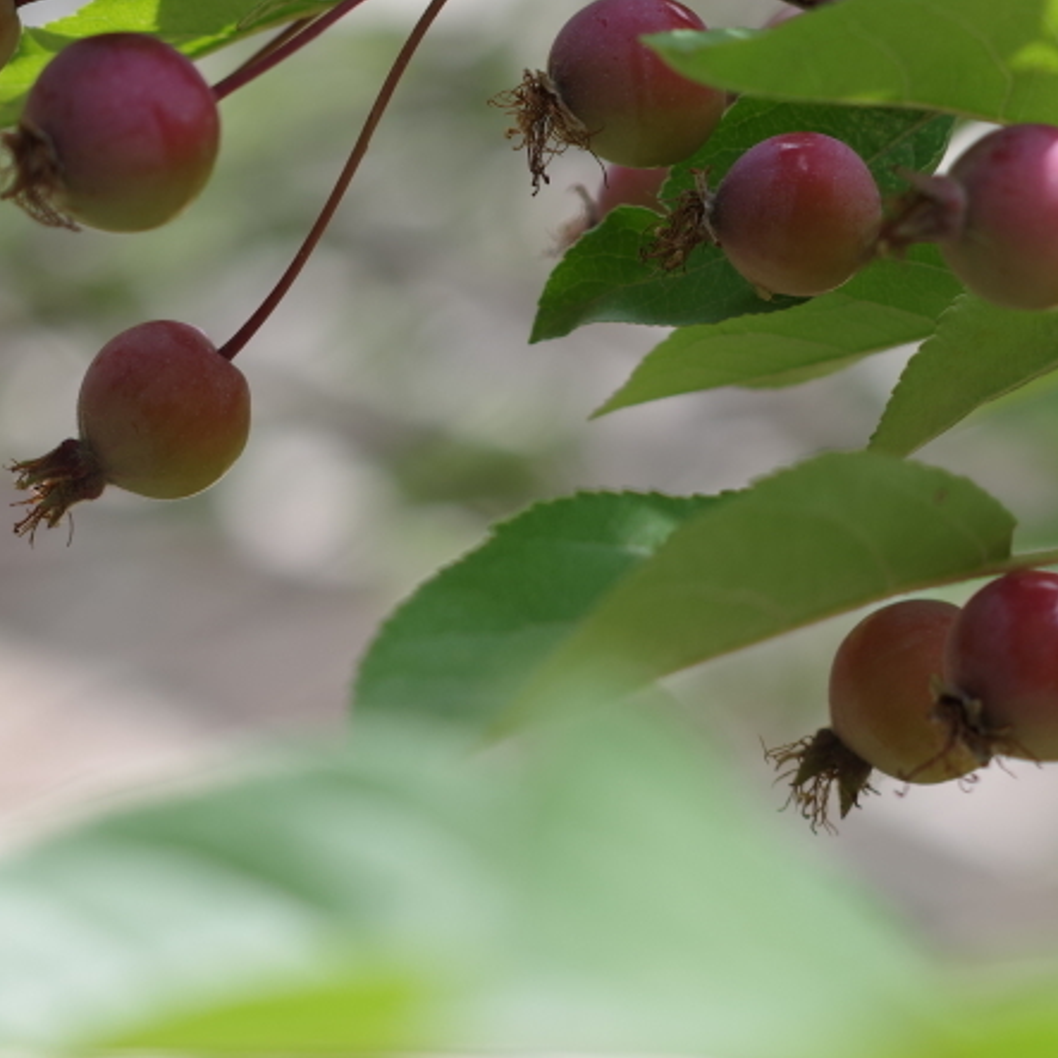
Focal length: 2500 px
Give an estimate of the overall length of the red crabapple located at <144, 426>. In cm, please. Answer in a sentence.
End to end, the red crabapple located at <144, 426> spans about 2.2 centimeters.
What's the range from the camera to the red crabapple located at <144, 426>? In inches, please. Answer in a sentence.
Looking through the camera, the red crabapple located at <144, 426> is about 7.9 inches away.
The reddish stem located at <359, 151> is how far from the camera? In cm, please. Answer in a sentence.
Seen from the camera, the reddish stem located at <359, 151> lies at a depth of 21.2 centimeters.
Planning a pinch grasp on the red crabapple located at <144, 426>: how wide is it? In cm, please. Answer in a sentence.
From the image, the width of the red crabapple located at <144, 426> is estimated at 1.4 centimeters.
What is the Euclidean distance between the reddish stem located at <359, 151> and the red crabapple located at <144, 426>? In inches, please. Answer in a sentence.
The 3D distance between the reddish stem located at <359, 151> and the red crabapple located at <144, 426> comes to 1.2 inches.
